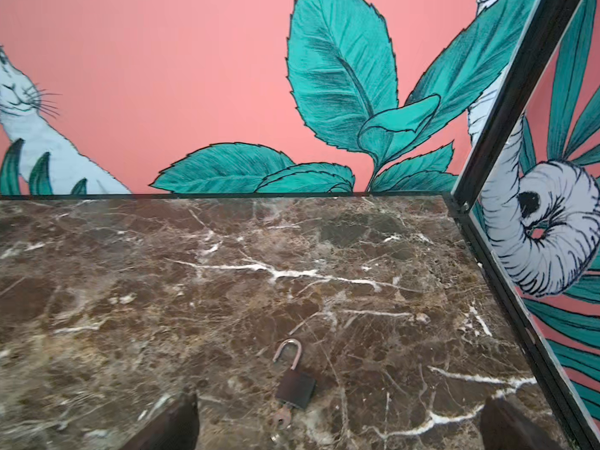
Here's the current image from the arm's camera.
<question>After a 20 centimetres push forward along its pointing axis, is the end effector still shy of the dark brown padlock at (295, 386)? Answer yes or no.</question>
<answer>No</answer>
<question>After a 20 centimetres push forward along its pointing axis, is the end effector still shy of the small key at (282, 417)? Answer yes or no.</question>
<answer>No</answer>
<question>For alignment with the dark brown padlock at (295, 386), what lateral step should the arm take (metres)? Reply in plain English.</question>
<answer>The lateral move that lines the hand up with the dark brown padlock at (295, 386) is 0.039 metres to the left.</answer>
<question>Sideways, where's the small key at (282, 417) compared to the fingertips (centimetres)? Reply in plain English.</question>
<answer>I need to move sideways to line up with the small key at (282, 417), and the move is 4.9 centimetres to the left.</answer>
